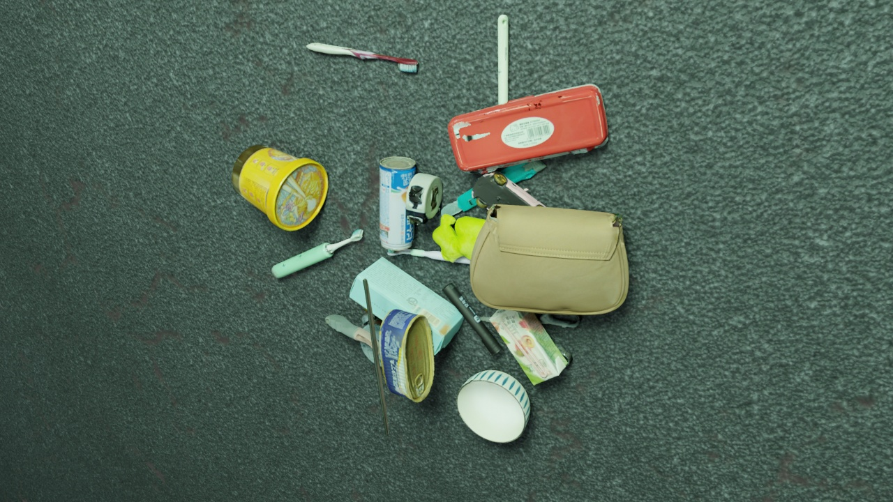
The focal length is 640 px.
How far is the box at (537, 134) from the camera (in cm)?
82.2
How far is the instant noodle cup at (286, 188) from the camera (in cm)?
102.5
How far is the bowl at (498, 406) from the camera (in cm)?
101.5
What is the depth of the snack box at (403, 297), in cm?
101.9
